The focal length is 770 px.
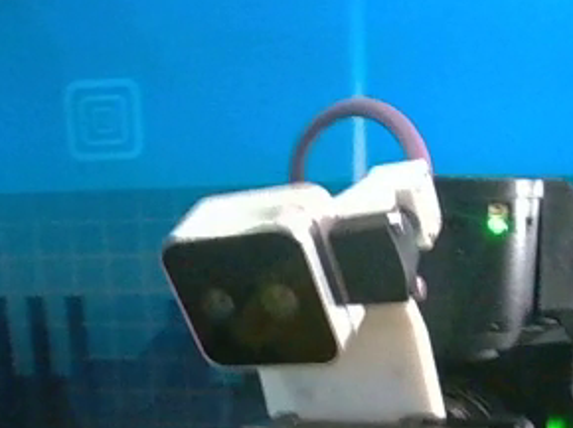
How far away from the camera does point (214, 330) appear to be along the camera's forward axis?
0.199 metres

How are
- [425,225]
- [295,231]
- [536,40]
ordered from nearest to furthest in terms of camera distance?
[295,231] → [425,225] → [536,40]

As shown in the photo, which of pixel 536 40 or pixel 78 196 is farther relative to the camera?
pixel 78 196

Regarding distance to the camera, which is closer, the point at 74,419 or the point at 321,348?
the point at 321,348

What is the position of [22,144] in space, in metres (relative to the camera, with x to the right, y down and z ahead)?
(-0.259, -0.067, 0.759)

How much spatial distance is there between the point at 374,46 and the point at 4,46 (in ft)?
1.157

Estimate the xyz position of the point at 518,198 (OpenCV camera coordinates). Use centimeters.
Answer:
(7.5, -0.5, 25.1)

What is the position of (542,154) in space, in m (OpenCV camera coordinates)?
(0.223, -0.051, 0.681)

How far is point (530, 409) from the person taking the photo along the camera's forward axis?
0.282 m

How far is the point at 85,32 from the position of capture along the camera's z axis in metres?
0.734

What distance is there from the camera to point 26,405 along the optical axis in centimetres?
79.2

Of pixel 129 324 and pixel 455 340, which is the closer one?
pixel 455 340

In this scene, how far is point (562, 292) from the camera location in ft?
0.890

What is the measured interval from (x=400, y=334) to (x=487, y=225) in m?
0.070

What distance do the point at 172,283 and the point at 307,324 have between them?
0.120 ft

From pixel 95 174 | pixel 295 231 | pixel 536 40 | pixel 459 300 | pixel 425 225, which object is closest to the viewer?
pixel 295 231

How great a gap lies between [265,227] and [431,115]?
537 millimetres

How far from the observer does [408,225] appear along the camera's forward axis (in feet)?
0.618

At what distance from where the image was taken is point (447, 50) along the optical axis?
684 millimetres

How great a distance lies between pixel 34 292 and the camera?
776 mm

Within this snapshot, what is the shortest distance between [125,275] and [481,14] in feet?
1.334

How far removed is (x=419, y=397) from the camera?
0.661ft

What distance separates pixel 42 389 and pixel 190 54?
375 mm
